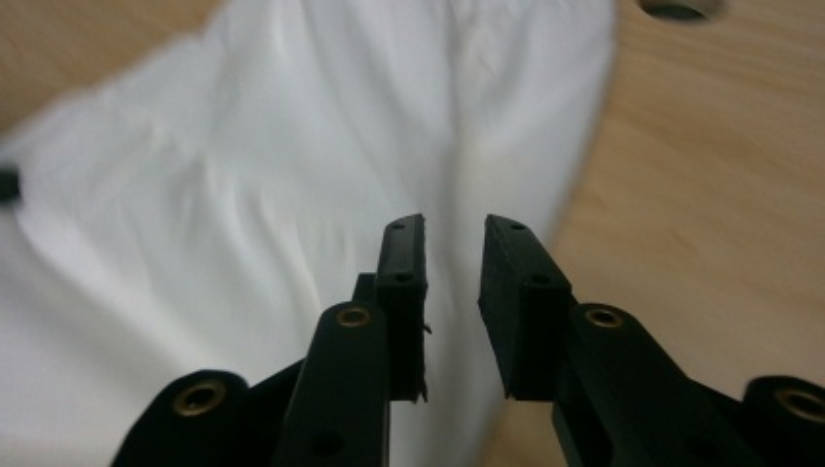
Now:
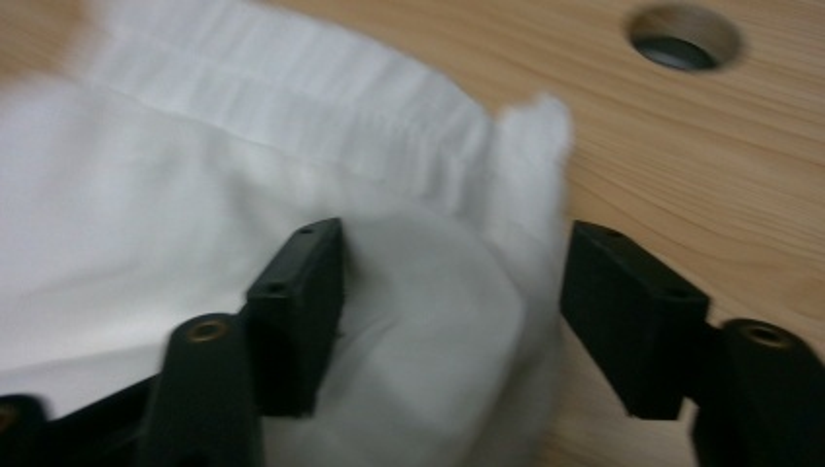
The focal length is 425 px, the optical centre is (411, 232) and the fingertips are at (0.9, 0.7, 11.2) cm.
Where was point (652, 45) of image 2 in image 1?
[662, 11]
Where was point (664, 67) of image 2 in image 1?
[666, 22]
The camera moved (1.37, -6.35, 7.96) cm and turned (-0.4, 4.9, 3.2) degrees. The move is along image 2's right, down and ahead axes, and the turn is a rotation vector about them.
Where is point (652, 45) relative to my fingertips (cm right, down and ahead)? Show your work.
In image 1: (662, 11)
Lens distortion: small
With the camera's turn undone = (662, 11) rotated by (0.4, -4.9, -3.2) degrees = (604, 5)
Disparity in x = 604 - 652 = -48 px
Pixels from centre = 604 - 411 = 193 px
Depth = (focal length * move right - pixels from centre * move ahead) / disparity = (425 * 1.37 - 193 * 7.96) / (-48) = (582.25 - 1536.28) / (-48) = -954.03 / (-48) = 19.9 cm
Right of the camera ≈ 11.4 cm
Down from the camera ≈ -8.9 cm
From the fingertips = (right, down, depth) - fingertips = (11.4, -8.9, 19.9) - (0.9, 0.7, 11.2) = (10.5, -9.6, 8.7) cm
Would the fingertips close on that exact spot? no
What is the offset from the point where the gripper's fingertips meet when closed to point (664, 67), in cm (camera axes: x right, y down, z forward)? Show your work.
In image 1: (666, 22)
Lens distortion: small
With the camera's turn undone = (666, 22) rotated by (0.4, -4.9, -3.2) degrees = (608, 15)
Disparity in x = 608 - 664 = -56 px
Pixels from centre = 608 - 411 = 197 px
Depth = (focal length * move right - pixels from centre * move ahead) / disparity = (425 * 1.37 - 197 * 7.96) / (-56) = (582.25 - 1568.12) / (-56) = -985.87 / (-56) = 17.6 cm
Right of the camera ≈ 10.6 cm
Down from the camera ≈ -7.0 cm
From the fingertips = (right, down, depth) - fingertips = (10.6, -7.0, 17.6) - (0.9, 0.7, 11.2) = (9.7, -7.7, 6.4) cm
Would the fingertips close on that exact spot? no
